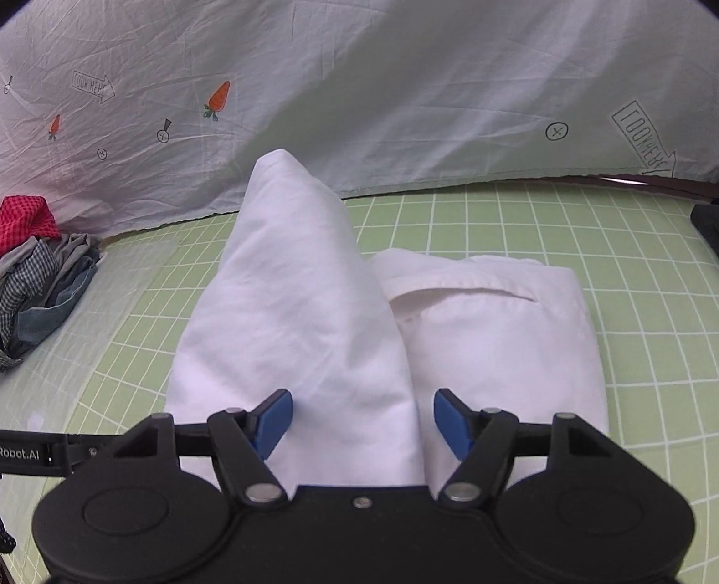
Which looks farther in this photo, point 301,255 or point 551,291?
point 551,291

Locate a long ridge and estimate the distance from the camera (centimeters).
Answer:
(295, 290), 15.3 centimeters

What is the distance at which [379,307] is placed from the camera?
0.493 ft

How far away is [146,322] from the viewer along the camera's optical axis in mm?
366

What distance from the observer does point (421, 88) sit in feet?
1.076

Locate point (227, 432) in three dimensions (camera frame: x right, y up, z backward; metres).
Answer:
(-0.034, -0.036, -0.078)

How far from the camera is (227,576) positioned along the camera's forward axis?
3.3cm

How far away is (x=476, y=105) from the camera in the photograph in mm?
315

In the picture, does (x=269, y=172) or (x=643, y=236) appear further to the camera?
(x=643, y=236)

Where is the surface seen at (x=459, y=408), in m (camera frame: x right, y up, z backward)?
(0.034, -0.039, -0.107)

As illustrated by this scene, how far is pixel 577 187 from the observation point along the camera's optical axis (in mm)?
353

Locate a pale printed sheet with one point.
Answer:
[404, 86]

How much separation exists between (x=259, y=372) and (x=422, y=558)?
12.1cm

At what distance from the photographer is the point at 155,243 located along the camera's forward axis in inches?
20.37

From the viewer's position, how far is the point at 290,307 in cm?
15.2

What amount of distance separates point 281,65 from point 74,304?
542 mm

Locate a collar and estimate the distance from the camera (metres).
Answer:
(495, 323), 0.176 metres

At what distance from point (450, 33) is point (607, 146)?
209 millimetres

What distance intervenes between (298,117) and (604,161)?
0.376 m

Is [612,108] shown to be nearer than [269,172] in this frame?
No
